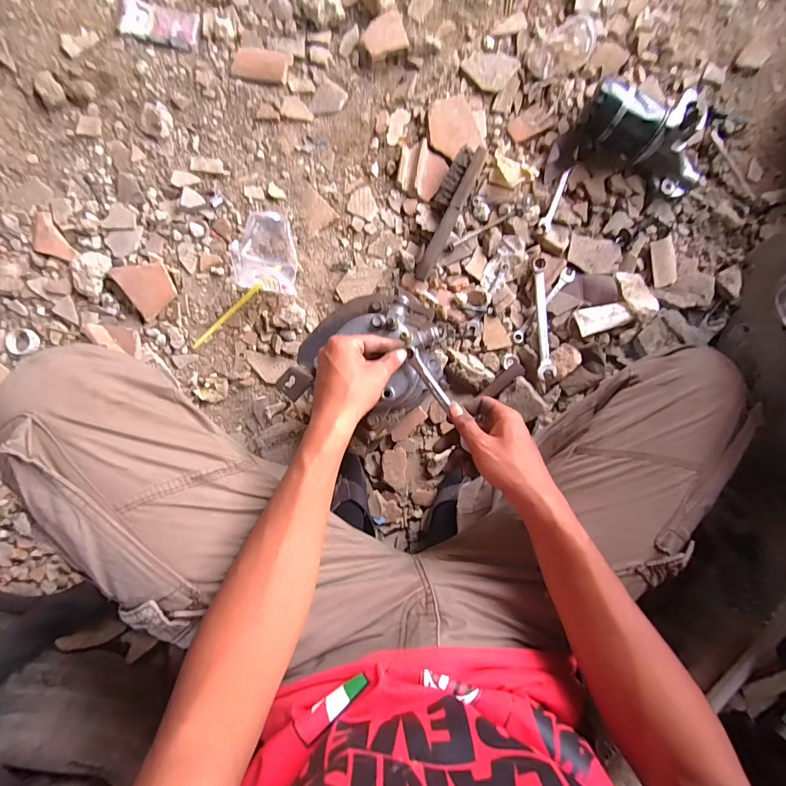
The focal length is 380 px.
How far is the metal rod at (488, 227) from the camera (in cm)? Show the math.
Edges: (447, 248), (522, 210)
Physical size parallel to the image plane ≈ 14.1 cm
Apparent size = sqrt((522 - 447)^2 + (248 - 210)^2) = 84 px
Distance from the camera = focal length * physical size / apparent size = 380 * 14.1 / 84 = 63.8 cm
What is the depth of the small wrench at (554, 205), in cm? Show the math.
Edges: (565, 170), (541, 234)
Physical size parallel to the image plane ≈ 11.6 cm
Apparent size = sqrt((565 - 541)^2 + (234 - 170)^2) = 68 px
Distance from the camera = focal length * physical size / apparent size = 380 * 11.6 / 68 = 64.8 cm
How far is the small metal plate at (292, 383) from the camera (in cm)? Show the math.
Edges: (306, 367), (280, 393)
Physical size parallel to the image plane ≈ 4.8 cm
Apparent size = sqrt((306 - 280)^2 + (393 - 367)^2) = 37 px
Distance from the camera = focal length * physical size / apparent size = 380 * 4.8 / 37 = 49.3 cm
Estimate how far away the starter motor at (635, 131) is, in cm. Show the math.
Edges: (578, 124), (705, 124)
Physical size parallel to the image plane ≈ 20.3 cm
Apparent size = 705 - 578 = 127 px
Distance from the camera = focal length * physical size / apparent size = 380 * 20.3 / 127 = 60.7 cm
